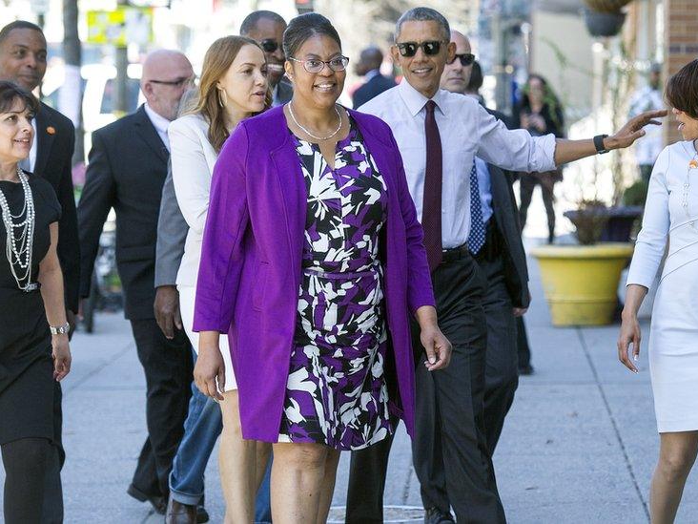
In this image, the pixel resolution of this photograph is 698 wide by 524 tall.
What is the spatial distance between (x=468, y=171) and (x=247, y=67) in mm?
913

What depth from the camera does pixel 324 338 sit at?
28.6 ft

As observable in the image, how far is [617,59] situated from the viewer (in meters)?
27.3

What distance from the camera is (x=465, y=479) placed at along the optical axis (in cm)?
1063

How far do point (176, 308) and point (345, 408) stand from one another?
2.57 m

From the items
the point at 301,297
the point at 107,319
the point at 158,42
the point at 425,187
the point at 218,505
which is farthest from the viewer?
the point at 158,42

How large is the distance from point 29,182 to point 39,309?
44cm

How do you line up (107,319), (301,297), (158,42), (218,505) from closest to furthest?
1. (301,297)
2. (218,505)
3. (107,319)
4. (158,42)

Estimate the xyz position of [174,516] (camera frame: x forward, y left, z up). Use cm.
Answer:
(1180, 69, -101)

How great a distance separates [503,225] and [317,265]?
12.2 ft

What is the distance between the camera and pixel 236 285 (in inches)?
349

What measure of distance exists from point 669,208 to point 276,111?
1.46 m

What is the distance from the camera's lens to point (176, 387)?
12440 millimetres

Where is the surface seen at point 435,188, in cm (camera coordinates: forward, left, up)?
(1049, -31, 26)

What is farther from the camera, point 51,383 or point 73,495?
point 73,495

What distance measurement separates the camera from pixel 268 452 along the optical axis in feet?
35.1

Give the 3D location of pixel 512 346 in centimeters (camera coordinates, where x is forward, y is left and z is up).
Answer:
(1235, -68, -35)

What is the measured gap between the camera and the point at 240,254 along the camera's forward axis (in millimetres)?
8821

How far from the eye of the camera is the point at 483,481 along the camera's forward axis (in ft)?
34.9

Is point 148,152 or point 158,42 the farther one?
point 158,42

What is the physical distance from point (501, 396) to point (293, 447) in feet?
11.7

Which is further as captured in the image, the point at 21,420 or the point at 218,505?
the point at 218,505

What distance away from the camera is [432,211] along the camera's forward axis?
34.4 ft
